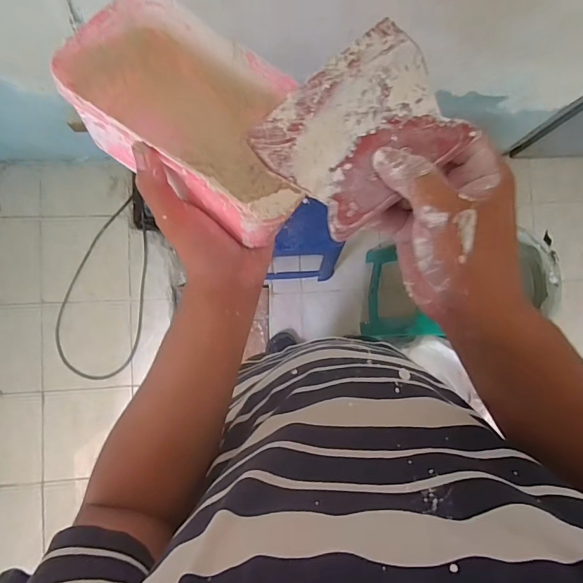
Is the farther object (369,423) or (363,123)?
(369,423)

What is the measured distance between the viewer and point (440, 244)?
225 millimetres

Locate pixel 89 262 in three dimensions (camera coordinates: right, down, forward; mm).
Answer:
(-694, -100, 1383)

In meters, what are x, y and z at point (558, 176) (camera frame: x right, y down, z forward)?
(0.988, -0.426, 1.490)

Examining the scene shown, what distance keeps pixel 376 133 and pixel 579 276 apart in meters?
1.721

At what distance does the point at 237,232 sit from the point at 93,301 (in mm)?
1249

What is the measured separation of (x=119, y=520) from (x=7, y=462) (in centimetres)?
132.0

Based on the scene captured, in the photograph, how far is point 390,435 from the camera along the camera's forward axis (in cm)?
29.7

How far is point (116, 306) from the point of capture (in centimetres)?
138.0

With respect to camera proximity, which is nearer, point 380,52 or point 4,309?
point 380,52

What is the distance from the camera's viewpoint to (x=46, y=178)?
141.7 cm

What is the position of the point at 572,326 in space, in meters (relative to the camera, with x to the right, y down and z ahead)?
(1.179, 0.146, 1.685)

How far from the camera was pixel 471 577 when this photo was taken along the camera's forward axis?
0.180 m

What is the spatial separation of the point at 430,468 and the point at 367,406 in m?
0.074

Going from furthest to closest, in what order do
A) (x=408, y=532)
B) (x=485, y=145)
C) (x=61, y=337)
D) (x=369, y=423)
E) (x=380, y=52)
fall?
(x=61, y=337), (x=369, y=423), (x=380, y=52), (x=485, y=145), (x=408, y=532)

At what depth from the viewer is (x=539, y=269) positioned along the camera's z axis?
880 mm

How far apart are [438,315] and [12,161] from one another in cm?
164.1

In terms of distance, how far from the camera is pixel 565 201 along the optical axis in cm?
151.4

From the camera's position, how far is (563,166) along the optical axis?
148.1 centimetres

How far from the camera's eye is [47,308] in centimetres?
137.9

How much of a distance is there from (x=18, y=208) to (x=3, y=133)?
0.823ft

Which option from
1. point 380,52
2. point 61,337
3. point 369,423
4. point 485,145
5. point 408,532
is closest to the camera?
point 408,532
